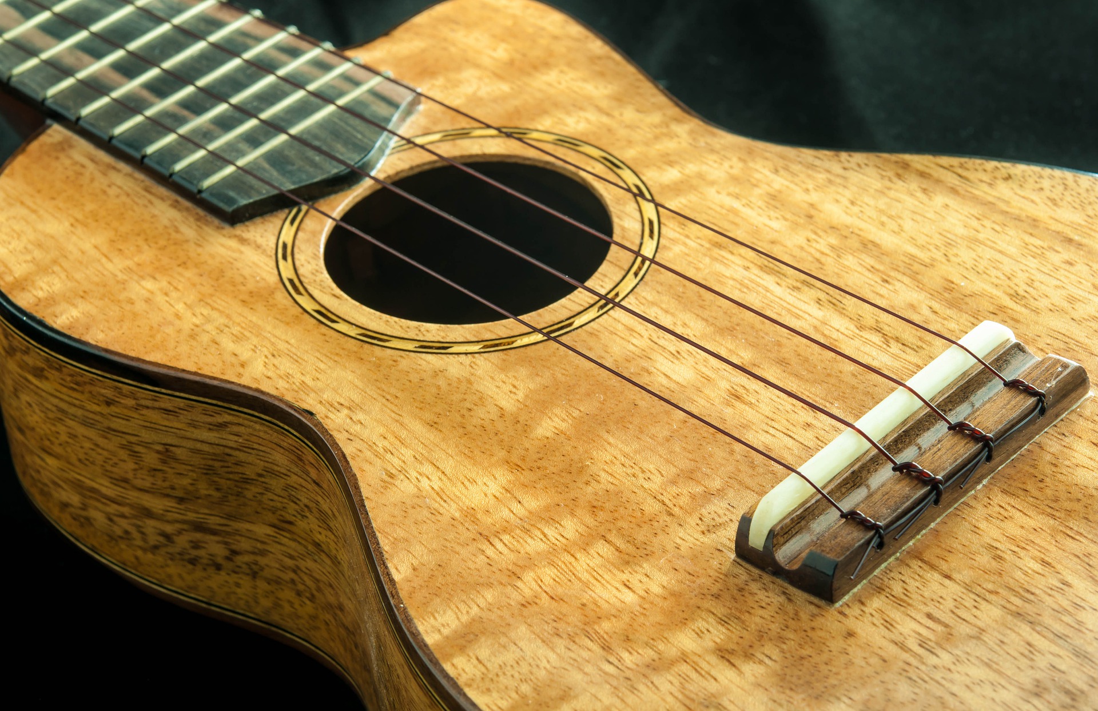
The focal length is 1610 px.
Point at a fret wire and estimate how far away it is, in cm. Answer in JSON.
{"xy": [291, 133], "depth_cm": 29.6}
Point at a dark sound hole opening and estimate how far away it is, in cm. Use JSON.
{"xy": [469, 247], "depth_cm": 28.9}
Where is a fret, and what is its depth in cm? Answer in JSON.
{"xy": [232, 100], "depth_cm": 30.4}
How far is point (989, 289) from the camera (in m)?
0.259
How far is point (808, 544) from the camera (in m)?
0.223
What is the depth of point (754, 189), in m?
0.284
